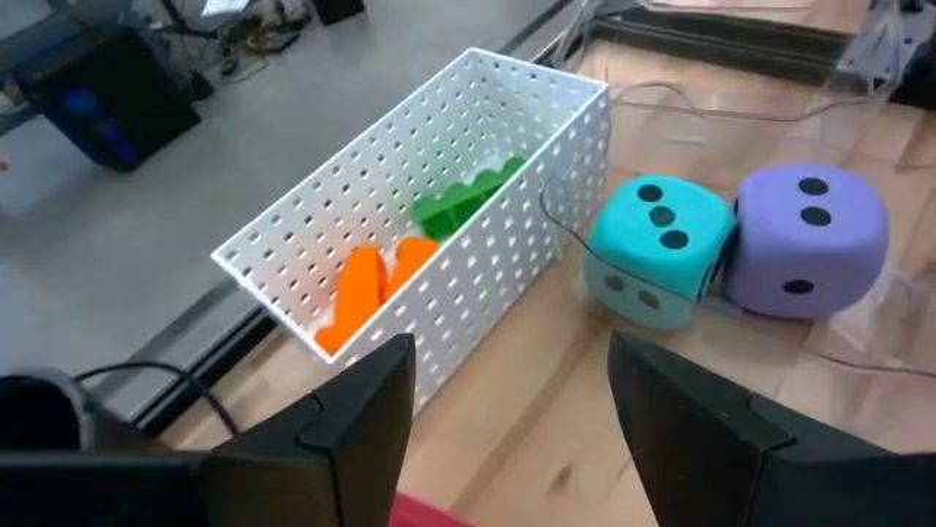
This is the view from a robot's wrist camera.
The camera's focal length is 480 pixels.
Were the photo reflected across its vertical midline, where would the teal die near (664, 224) end up, left or right? left
Where, right or left, would the teal die near (664, 224) be in a top-bottom flipped copy of the picture? right
